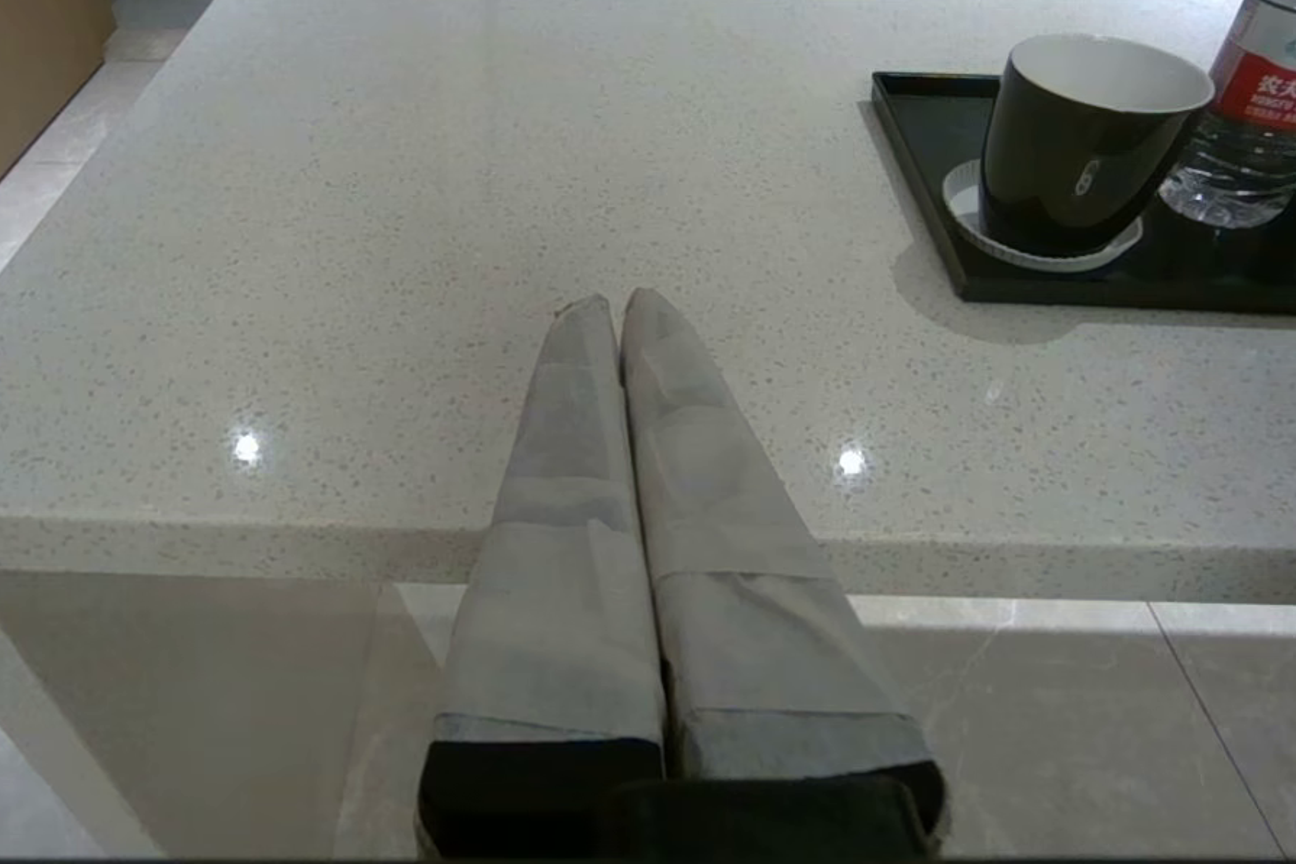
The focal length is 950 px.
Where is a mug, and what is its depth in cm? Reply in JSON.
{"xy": [1104, 96], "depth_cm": 45.4}
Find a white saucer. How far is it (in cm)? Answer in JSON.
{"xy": [963, 178], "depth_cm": 54.4}
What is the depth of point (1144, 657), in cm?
118.5
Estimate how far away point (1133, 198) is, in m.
0.46
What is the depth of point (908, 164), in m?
0.57
